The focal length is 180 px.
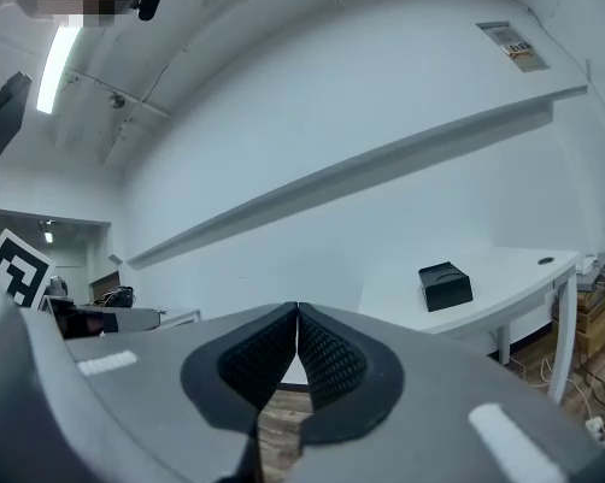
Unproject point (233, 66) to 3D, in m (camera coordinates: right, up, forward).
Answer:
(-0.761, 1.843, 1.344)

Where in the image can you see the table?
(517, 272)

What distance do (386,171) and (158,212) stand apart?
2365 millimetres

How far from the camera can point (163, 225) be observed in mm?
1746

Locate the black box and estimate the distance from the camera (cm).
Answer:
(445, 284), 48.6 cm

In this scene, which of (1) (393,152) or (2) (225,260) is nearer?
(1) (393,152)

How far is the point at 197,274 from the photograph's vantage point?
1.713 m

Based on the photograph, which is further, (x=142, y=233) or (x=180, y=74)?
(x=142, y=233)

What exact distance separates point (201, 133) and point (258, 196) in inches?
42.09

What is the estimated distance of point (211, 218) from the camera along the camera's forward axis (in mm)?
1404

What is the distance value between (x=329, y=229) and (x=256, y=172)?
2.151 feet

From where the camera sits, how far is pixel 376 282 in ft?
3.509

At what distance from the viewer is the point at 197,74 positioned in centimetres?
137.2

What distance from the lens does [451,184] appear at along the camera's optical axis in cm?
87.1

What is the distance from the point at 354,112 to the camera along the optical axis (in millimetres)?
920

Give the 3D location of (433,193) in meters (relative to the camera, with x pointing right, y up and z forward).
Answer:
(0.783, 0.266, 0.920)

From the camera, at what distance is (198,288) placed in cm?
171.1

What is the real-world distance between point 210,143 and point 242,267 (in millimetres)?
1166

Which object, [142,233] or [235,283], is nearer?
[235,283]
